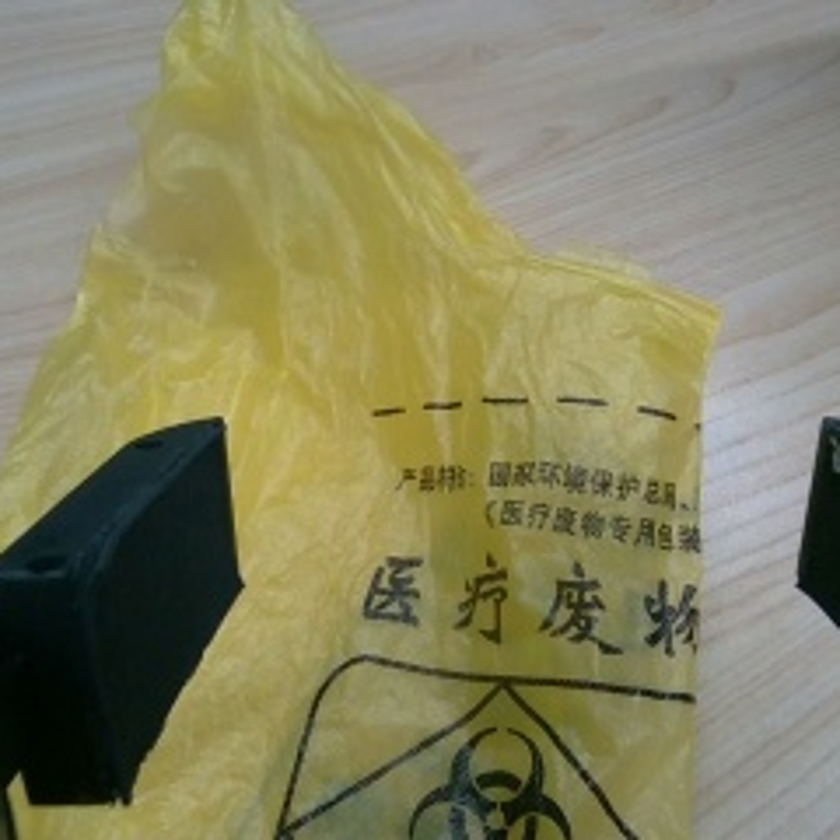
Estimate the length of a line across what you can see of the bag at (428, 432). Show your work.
True span ≈ 15.5 cm
Edges: (21, 413), (702, 446)
Span in the image = sqrt((702 - 21)^2 + (446 - 413)^2) = 682 px
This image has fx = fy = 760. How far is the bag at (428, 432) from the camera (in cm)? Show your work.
Distance = focal length * true span / span in the image = 760 * 15.5 / 682 = 17.3 cm
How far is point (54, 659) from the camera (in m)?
0.067
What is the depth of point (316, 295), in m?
0.194
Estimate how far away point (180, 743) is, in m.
0.142
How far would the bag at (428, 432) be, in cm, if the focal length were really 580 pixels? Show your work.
Distance = focal length * true span / span in the image = 580 * 15.5 / 682 = 13.2 cm
